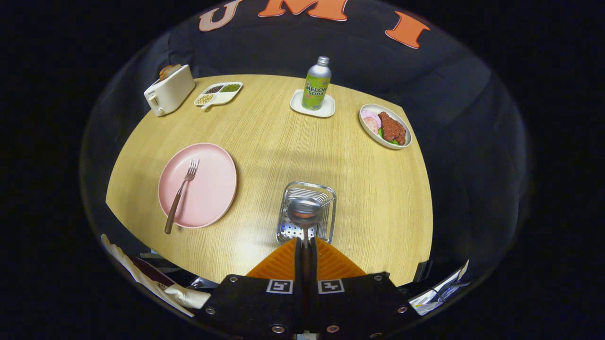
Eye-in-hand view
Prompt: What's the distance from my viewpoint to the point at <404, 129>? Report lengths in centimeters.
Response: About 40.4 cm.

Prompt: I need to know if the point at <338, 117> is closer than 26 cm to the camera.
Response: no

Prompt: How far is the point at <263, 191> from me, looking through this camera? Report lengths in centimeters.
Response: It's 29.5 cm away.

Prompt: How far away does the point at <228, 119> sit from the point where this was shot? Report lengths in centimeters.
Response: Looks like 36.1 cm.

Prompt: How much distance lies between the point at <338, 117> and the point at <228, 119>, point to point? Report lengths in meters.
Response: About 0.312 m.

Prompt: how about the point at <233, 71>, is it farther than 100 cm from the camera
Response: no

